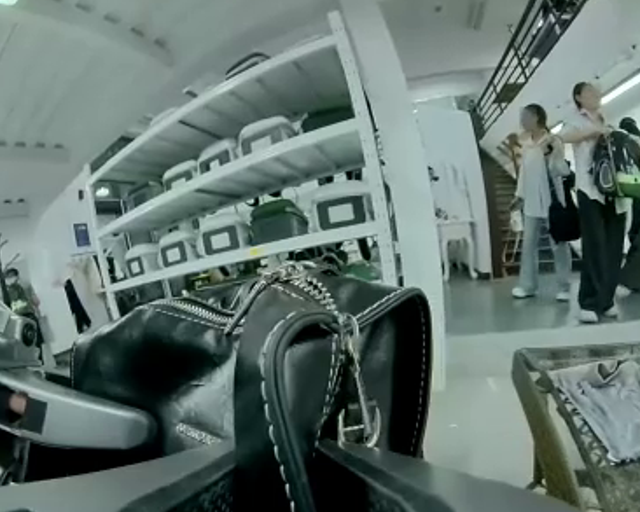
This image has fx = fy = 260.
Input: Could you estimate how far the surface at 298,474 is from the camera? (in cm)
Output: ~7.0 centimeters
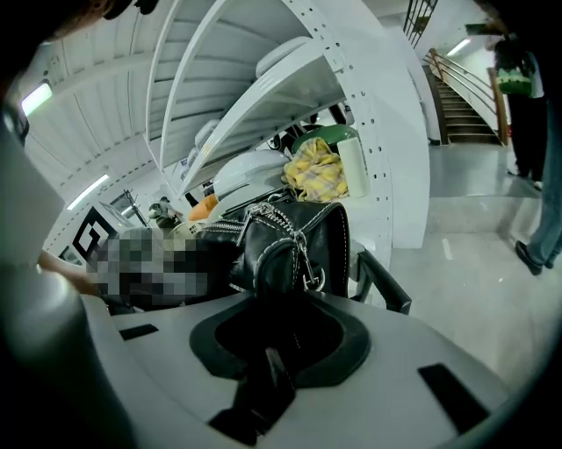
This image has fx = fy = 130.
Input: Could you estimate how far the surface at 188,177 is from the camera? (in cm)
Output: ~82.4 centimeters
